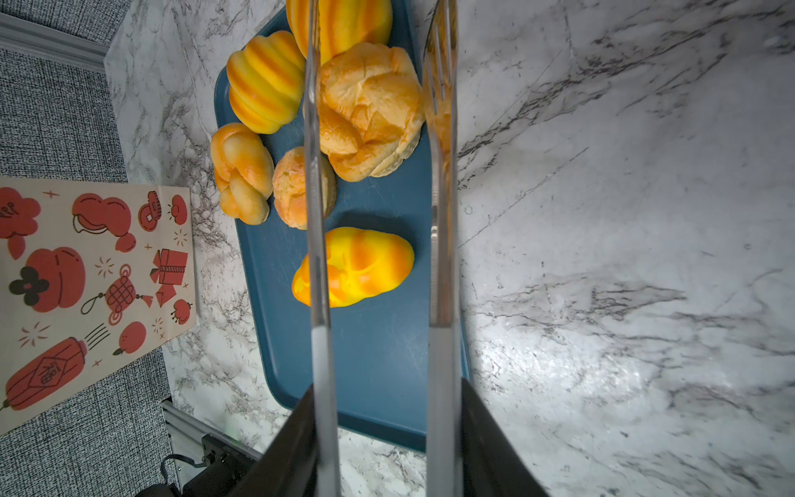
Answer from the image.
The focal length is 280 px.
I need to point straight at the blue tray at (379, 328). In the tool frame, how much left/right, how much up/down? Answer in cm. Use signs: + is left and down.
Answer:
(0.9, 9.0)
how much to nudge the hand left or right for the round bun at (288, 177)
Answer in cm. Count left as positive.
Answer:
8.5
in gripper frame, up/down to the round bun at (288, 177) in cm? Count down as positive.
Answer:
-2.8
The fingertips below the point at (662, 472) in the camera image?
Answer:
no
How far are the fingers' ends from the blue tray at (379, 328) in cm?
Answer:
15.7
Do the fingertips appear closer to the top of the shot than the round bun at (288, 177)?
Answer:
no
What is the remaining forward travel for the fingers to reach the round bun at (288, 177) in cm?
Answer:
16.9
